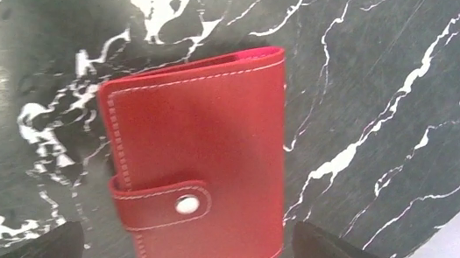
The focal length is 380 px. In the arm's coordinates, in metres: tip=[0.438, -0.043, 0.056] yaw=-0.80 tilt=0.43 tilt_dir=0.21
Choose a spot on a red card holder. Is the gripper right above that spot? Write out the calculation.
Red card holder: pixel (192, 115)
Where the gripper would land: (180, 212)
Gap right in the picture ≈ 0.006 m
Gap up in the picture ≈ 0.040 m
Picture right, in the arm's axes = (cos(yaw), sin(yaw)) = (cos(-0.80), sin(-0.80)) = (0.697, -0.717)
Picture up, in the arm's axes = (-sin(yaw), cos(yaw)) = (0.717, 0.697)
Move = gap right · picture right + gap up · picture up = 0.006 · (0.697, -0.717) + 0.040 · (0.717, 0.697) = (0.033, 0.024) m
New position = tip + move = (0.438, -0.043) + (0.033, 0.024) = (0.471, -0.019) m
Length of the move = √(0.033² + 0.024²) = 0.041 m
Lined up (within 0.02 m)? 0.041 ≥ 0.02, so no
